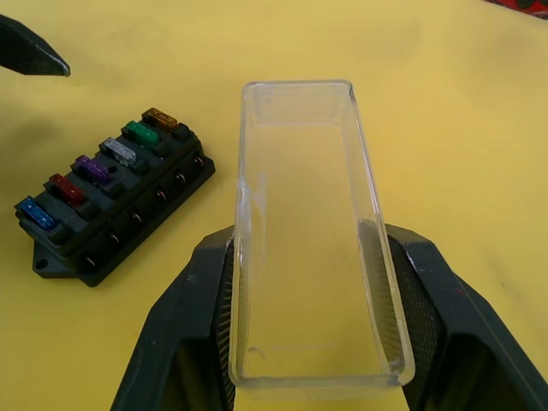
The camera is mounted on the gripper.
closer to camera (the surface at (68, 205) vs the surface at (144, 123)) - the surface at (68, 205)
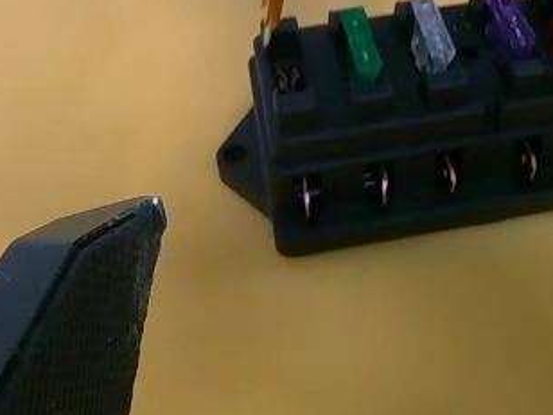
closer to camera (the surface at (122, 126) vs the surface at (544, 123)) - the surface at (544, 123)
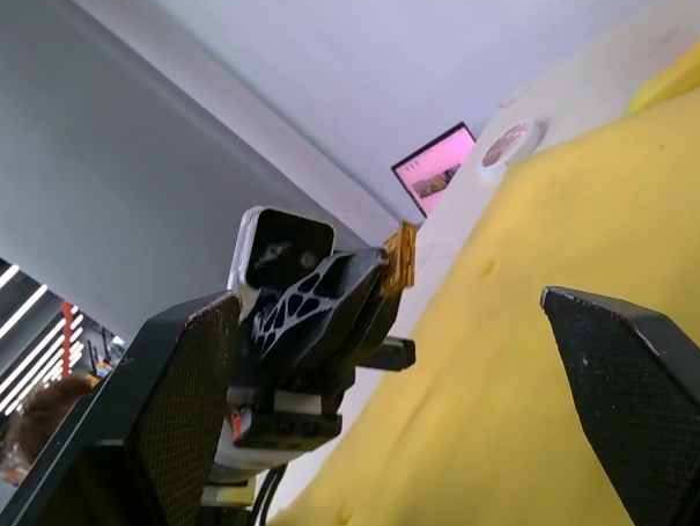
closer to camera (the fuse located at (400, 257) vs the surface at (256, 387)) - the fuse located at (400, 257)
